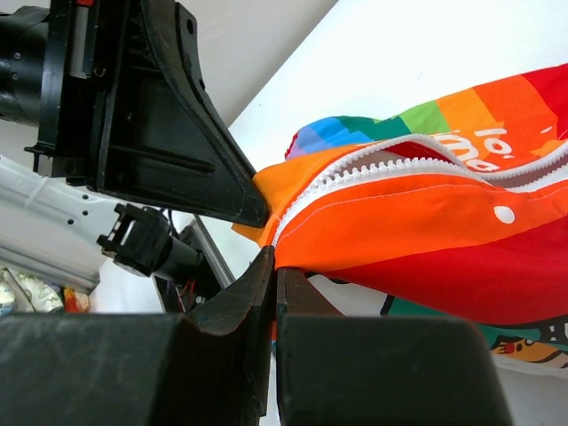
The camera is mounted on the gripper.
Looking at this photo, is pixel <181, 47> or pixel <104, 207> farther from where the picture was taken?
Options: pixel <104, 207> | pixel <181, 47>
pixel <104, 207>
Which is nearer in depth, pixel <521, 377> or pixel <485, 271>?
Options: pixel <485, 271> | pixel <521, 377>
pixel <485, 271>
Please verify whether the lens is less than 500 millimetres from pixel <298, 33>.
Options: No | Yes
No
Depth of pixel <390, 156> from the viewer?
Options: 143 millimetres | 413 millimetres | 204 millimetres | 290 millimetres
143 millimetres
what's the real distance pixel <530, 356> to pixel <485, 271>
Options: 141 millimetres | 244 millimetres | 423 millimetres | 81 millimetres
81 millimetres
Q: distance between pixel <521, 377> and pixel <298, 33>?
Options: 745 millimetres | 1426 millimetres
745 millimetres
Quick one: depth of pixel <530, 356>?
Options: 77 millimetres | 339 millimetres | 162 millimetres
162 millimetres
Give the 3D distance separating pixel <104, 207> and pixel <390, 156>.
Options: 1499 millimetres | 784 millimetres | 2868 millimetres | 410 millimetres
410 millimetres
